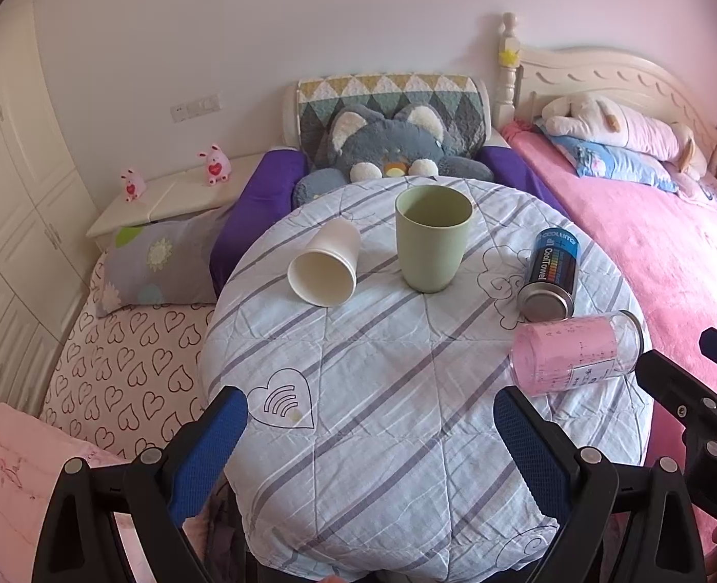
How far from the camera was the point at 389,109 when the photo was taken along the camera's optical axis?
3.152ft

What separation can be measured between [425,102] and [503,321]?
94.3cm

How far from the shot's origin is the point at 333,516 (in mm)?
207

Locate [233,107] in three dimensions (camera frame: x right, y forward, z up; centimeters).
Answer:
(-54.5, 112.5, 79.7)

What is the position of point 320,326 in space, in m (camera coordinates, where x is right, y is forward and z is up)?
(-0.041, 0.335, -0.037)

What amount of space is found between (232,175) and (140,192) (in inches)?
22.05

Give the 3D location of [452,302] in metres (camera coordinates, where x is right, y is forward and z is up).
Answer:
(0.104, 0.343, -0.012)

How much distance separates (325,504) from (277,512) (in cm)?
4.8

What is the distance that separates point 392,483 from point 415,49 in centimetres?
133.0

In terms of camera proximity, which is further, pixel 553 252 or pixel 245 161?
pixel 245 161

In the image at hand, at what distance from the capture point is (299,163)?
39.36 inches

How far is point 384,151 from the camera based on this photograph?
0.92m

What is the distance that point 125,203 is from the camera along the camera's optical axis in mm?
1225

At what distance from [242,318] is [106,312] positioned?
1074 mm

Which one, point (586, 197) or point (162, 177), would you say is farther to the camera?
point (162, 177)

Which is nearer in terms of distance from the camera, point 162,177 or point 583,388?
point 583,388

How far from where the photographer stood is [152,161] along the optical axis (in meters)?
1.27

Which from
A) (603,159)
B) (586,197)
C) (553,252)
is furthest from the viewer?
(603,159)

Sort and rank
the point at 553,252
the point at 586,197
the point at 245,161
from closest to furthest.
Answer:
the point at 553,252 → the point at 586,197 → the point at 245,161

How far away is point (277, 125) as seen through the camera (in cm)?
119.7

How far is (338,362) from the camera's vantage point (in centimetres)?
30.4

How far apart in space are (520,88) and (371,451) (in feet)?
4.52

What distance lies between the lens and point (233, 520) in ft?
1.69
